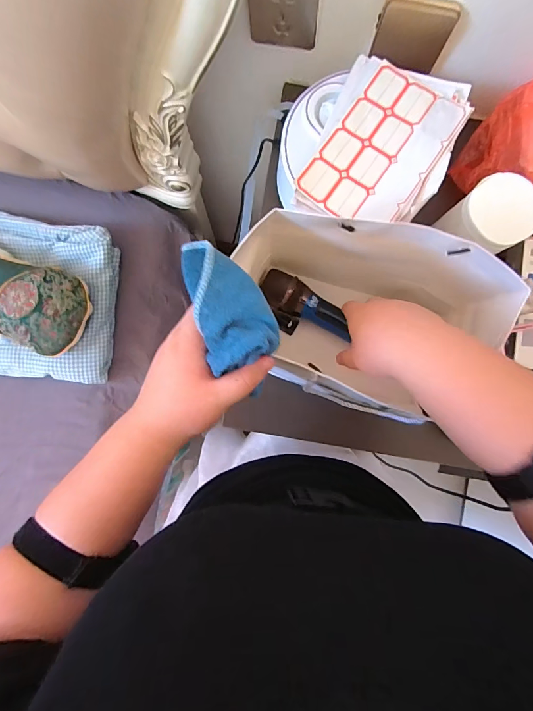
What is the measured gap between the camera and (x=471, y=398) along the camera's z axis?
245 mm

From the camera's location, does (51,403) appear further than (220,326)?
Yes

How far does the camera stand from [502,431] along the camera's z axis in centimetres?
23.4

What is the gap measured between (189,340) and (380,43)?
1.498 ft

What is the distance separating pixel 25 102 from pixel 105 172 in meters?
0.183

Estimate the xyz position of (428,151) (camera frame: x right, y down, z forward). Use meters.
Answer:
(0.188, -0.237, 0.426)

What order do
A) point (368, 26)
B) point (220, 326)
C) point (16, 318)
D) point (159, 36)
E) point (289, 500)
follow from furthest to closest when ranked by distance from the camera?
point (16, 318) > point (368, 26) > point (159, 36) > point (289, 500) > point (220, 326)

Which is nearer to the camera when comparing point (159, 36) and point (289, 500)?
point (289, 500)

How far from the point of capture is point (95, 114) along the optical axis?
469 millimetres

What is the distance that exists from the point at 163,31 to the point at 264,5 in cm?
14.1

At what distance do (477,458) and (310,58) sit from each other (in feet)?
1.884

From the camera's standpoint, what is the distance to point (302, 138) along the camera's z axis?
1.460ft

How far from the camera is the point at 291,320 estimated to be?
50.2 centimetres

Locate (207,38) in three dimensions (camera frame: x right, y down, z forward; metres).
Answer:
(-0.059, -0.317, 0.367)

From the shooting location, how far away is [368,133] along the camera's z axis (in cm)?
43.0

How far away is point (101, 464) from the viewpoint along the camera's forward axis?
272 millimetres

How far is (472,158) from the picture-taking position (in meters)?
0.500

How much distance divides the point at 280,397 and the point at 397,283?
22.0cm

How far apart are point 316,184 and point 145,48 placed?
0.776ft

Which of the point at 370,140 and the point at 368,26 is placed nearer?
the point at 370,140

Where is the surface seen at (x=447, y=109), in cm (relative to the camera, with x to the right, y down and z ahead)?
(21.1, -28.6, 42.8)

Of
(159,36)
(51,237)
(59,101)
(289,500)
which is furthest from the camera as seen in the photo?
(51,237)

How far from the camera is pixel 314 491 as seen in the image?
334 millimetres
